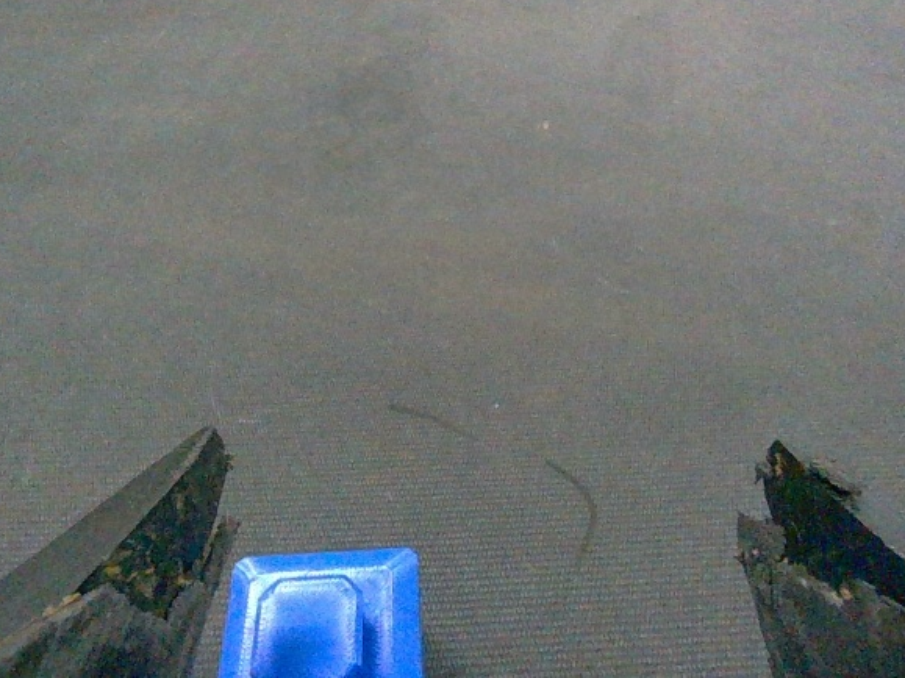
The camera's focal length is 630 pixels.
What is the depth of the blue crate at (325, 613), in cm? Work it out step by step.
Physical size ≈ 4.0 cm
Edge pixels: (228, 613), (419, 613)
Apparent size = 419 - 228 = 191 px
Depth = focal length × physical size / apparent size = 630 × 4.0 / 191 = 13.2 cm
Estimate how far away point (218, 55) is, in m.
0.506
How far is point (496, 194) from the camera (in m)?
0.377
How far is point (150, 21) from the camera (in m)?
0.553
